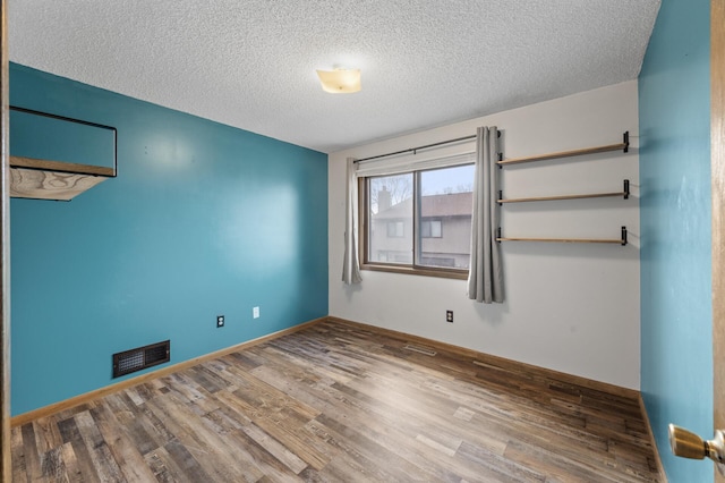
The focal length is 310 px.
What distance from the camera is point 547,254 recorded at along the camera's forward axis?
2.64m

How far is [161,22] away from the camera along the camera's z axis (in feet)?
5.41

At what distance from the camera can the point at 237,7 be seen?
1543 millimetres

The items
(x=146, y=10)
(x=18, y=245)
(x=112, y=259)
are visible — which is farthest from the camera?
(x=112, y=259)

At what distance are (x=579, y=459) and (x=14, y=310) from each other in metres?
3.59

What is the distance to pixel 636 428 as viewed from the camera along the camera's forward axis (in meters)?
1.95

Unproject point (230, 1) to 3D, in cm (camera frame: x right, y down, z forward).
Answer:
(-65, -117, 150)

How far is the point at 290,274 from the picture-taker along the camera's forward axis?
151 inches

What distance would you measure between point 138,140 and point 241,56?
51.0 inches

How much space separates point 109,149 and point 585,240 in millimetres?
3763

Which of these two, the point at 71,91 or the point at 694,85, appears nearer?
the point at 694,85

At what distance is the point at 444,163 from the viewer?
324cm

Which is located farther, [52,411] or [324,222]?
[324,222]

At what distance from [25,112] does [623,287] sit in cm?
424

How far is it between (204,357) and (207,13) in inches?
110

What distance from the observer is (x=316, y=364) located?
9.56 ft

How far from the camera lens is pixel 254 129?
131 inches

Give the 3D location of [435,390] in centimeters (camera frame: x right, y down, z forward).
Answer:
(58, 118, 244)

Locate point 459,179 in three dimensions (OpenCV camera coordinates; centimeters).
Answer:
(104, -67, 331)

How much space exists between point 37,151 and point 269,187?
1861mm

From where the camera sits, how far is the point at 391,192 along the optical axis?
154 inches

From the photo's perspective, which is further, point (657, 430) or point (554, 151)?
point (554, 151)

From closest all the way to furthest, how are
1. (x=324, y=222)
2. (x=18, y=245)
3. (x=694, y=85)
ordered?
1. (x=694, y=85)
2. (x=18, y=245)
3. (x=324, y=222)
